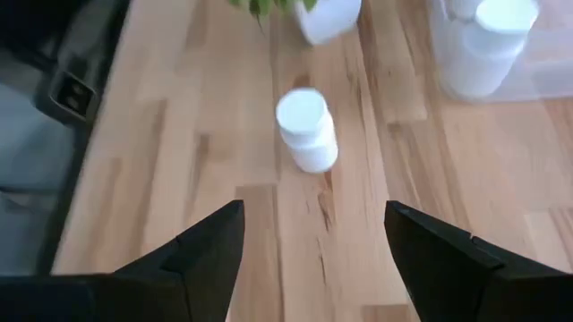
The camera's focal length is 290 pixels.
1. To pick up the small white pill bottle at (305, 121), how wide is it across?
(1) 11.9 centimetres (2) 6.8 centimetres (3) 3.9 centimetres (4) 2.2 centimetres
(3) 3.9 centimetres
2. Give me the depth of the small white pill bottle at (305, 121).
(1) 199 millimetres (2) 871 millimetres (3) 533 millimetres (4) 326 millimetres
(1) 199 millimetres
